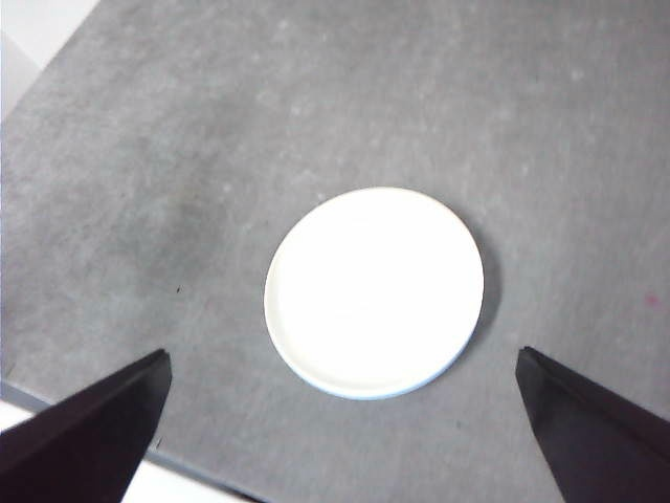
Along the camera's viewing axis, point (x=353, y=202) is 48 centimetres out.
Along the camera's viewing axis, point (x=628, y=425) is 8 centimetres out.
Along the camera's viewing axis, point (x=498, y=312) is 42 centimetres out.
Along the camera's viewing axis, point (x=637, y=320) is 38 centimetres out.
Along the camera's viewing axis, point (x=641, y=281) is 40 centimetres out.
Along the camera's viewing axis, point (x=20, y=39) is 129 centimetres out.
